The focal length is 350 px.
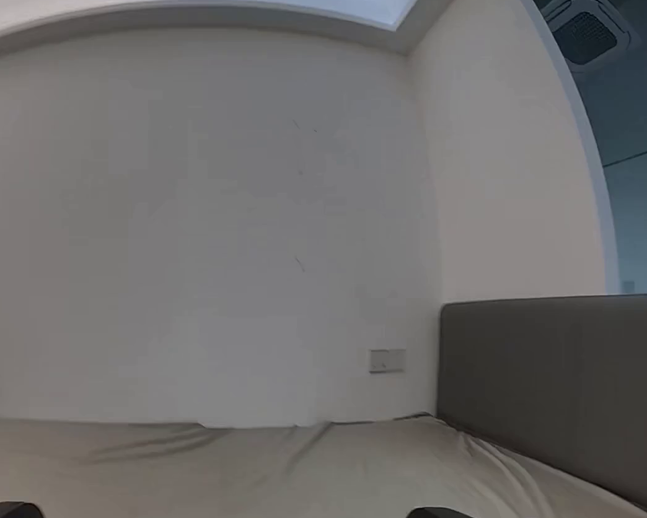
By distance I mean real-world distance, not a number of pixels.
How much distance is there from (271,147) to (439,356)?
1150 millimetres

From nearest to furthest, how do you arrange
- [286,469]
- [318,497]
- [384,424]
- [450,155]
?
[318,497] < [286,469] < [384,424] < [450,155]

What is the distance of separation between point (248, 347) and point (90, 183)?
0.945 m

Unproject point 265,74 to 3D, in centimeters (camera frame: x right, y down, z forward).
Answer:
(-21.8, -88.1, 154.6)

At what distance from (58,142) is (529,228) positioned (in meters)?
1.871

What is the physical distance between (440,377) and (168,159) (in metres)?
1.477

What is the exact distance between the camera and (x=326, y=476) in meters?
0.839

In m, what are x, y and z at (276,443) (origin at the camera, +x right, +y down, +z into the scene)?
(-0.138, 0.619, 1.069)

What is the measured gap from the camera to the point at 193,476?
75.6 centimetres

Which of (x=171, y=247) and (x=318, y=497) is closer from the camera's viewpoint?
(x=318, y=497)

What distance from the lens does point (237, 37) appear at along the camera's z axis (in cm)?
154.9

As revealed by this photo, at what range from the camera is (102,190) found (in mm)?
1228

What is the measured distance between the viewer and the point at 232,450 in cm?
96.7

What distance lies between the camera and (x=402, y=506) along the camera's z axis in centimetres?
67.7

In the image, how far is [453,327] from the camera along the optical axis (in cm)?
143.5

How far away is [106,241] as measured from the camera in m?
1.198

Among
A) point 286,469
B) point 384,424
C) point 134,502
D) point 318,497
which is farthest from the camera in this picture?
point 384,424

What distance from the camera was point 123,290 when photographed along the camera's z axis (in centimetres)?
118.7

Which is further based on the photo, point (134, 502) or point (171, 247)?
point (171, 247)

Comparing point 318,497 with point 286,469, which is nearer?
point 318,497

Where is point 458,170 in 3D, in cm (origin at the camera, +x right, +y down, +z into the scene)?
(61.3, -40.8, 152.8)

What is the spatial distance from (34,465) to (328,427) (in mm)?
1076

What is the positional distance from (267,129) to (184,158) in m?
0.378
